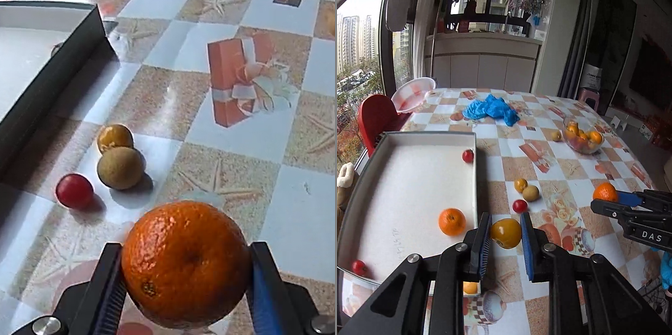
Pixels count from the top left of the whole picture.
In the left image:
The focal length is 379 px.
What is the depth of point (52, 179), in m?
0.24
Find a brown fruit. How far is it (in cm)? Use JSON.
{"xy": [120, 167], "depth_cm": 21.3}
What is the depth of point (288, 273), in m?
0.18
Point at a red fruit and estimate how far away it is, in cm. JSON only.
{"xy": [74, 190], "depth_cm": 21.3}
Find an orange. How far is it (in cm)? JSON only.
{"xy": [186, 263], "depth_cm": 9.7}
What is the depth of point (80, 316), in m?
0.08
